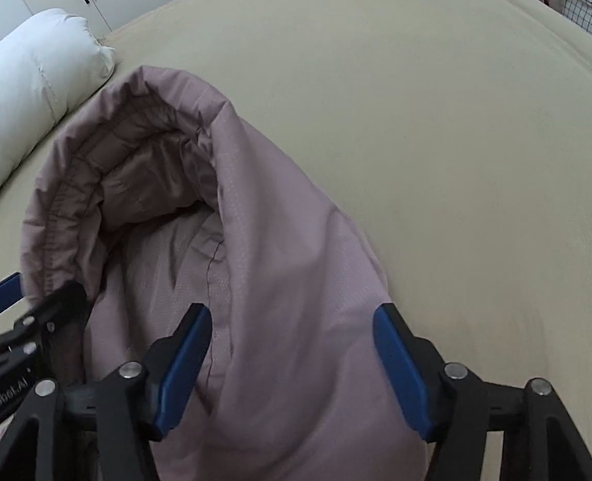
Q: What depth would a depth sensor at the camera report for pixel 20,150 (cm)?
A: 42.8 cm
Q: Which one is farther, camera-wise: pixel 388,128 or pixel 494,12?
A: Pixel 494,12
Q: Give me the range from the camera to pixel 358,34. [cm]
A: 35.5 cm
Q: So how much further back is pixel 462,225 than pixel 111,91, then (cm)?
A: 6.8 cm
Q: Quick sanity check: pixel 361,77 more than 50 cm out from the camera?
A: No
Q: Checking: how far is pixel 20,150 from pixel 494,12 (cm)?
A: 87.9 cm
